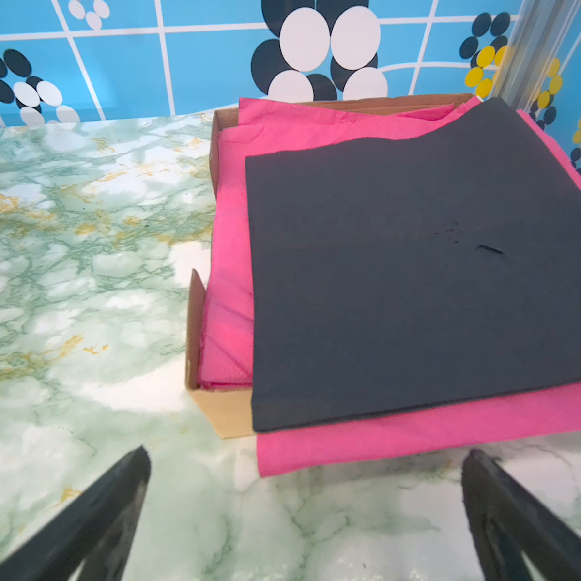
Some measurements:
State the distance between the gripper fingertips and the cardboard tray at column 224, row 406.
=> 1.8 inches
